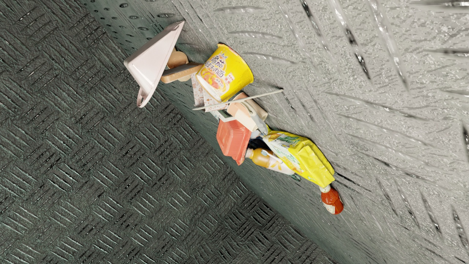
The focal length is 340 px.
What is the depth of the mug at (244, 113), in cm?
105.9
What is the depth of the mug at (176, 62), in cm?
134.8
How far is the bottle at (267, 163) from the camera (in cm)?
122.3
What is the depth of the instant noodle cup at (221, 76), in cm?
92.1
